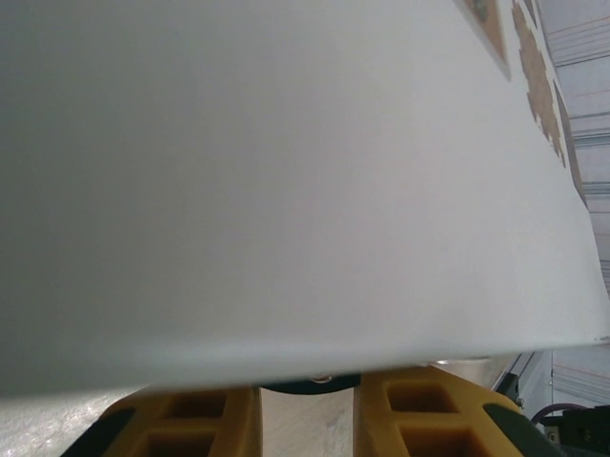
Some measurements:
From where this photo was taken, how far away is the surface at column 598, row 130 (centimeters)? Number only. 50.8
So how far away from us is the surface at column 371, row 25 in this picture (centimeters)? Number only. 5.8
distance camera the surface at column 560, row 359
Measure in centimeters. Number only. 61.3
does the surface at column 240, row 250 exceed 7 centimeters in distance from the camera No
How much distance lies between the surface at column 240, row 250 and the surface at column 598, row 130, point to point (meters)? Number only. 0.642
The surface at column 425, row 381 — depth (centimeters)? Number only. 6.9
